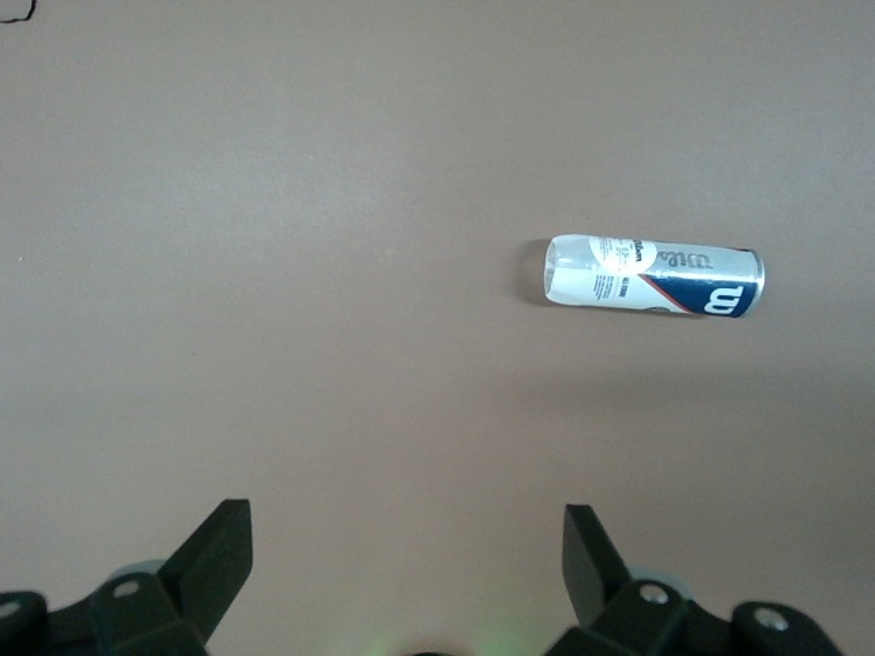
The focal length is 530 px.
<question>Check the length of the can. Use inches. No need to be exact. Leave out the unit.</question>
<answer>9</answer>
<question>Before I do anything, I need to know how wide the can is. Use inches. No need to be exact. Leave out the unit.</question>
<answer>3</answer>
